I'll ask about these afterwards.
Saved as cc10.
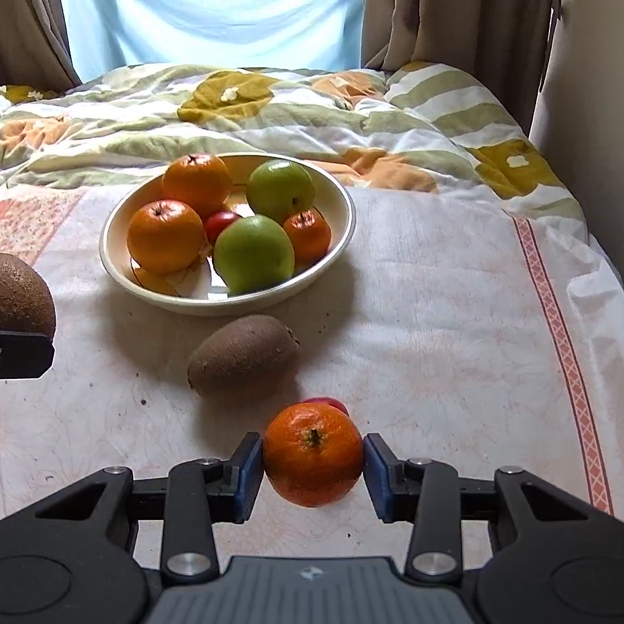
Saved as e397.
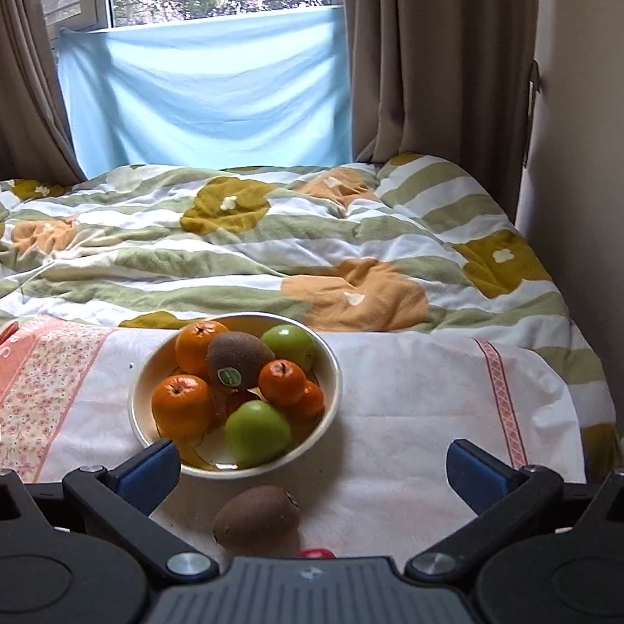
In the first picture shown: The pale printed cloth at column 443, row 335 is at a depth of two hundred eighty-one millimetres.
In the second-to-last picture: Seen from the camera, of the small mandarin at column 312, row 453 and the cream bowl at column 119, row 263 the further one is the cream bowl.
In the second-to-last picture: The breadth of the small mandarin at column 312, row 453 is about thirty-one millimetres.
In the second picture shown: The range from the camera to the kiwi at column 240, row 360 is three hundred fifty-four millimetres.
